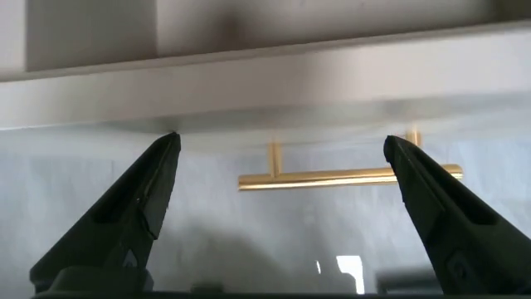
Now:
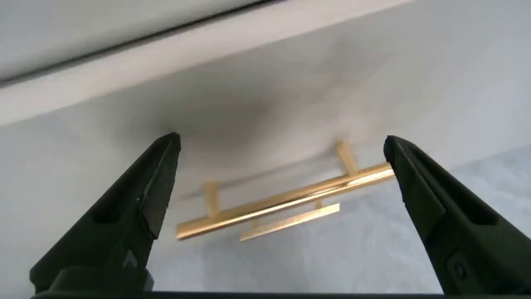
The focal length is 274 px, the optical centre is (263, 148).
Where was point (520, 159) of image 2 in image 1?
out of view
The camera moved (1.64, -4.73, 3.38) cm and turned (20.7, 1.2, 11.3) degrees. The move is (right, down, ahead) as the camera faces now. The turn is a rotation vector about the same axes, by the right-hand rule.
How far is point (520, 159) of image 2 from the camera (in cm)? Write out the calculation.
Match in image 1: out of view, so can't triangulate
Estimated depth ≈ 61.0 cm
